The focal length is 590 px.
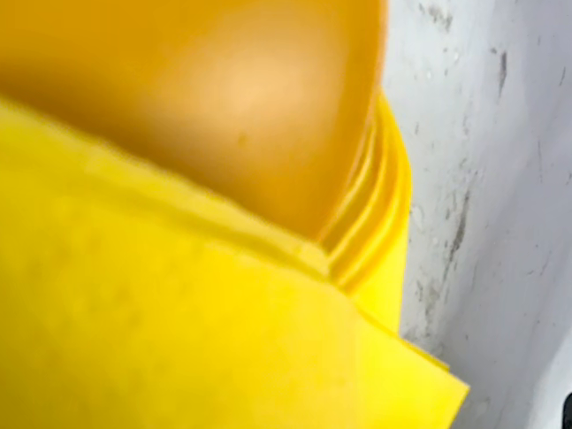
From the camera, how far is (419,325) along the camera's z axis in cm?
12.1

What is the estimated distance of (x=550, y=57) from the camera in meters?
0.16

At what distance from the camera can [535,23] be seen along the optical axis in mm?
150

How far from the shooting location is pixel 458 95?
4.87 inches

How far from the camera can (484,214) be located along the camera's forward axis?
140 mm

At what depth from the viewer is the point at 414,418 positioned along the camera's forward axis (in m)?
0.10
